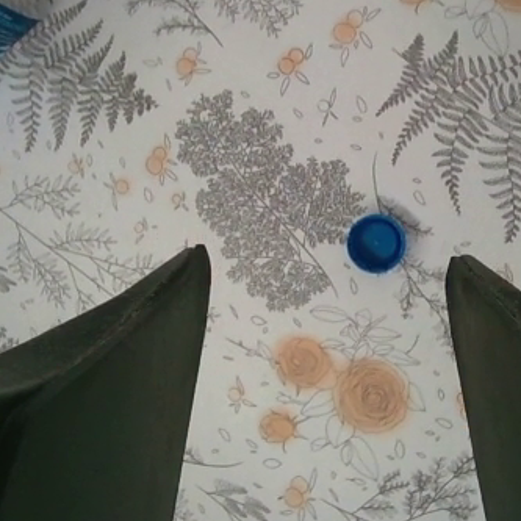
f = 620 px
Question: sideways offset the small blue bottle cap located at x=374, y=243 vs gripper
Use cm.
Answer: right 2.2 cm

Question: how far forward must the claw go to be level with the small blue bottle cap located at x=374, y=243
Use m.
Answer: approx. 0.107 m

